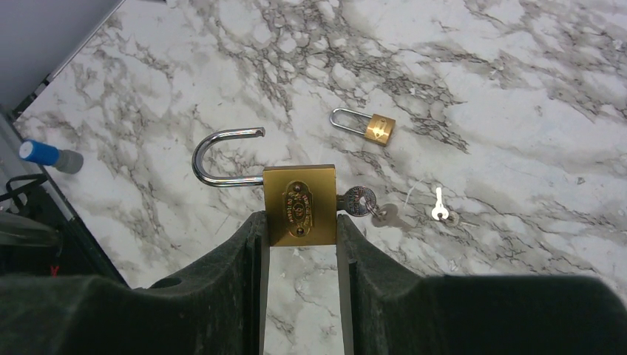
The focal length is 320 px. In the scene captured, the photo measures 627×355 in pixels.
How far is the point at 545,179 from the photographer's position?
0.311m

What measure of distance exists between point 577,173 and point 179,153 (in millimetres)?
445

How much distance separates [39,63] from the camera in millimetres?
532

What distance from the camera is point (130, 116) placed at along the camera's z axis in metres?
0.451

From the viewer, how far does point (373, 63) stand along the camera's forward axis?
15.05 inches

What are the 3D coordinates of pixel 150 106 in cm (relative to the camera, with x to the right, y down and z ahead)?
(-23.0, -10.1, 44.6)

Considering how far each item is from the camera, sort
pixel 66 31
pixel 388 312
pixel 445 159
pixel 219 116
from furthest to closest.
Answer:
pixel 66 31
pixel 219 116
pixel 445 159
pixel 388 312

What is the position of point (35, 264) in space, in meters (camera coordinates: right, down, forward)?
(-0.349, 0.106, 0.396)

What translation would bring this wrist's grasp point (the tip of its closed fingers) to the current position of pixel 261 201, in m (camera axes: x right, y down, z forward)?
(-0.057, 0.007, 0.226)

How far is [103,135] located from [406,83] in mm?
419

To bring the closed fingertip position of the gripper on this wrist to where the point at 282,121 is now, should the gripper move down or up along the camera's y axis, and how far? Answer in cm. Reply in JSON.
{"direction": "up", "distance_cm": 8.9}

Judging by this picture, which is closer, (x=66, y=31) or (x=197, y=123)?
(x=197, y=123)

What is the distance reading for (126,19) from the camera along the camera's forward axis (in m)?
0.496

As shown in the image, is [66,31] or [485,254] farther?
[66,31]

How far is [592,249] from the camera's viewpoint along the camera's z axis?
28.9 centimetres

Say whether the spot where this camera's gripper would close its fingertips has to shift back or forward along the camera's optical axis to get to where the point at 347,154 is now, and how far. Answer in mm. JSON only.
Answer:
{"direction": "forward", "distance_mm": 214}

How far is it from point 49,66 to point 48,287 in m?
0.695

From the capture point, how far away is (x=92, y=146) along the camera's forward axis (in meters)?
0.455

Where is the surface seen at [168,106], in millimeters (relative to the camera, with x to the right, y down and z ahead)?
(-201, -101, 439)

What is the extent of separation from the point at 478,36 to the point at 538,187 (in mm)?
179

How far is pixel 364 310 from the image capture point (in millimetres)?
68

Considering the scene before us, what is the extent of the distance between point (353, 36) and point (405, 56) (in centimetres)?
7.0

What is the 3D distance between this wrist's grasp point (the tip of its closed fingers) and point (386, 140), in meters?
0.221

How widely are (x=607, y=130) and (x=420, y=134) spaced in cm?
17.4

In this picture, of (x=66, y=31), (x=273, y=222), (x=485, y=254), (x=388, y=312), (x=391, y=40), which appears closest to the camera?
(x=388, y=312)

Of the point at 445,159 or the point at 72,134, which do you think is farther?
the point at 72,134

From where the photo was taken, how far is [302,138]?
0.381m
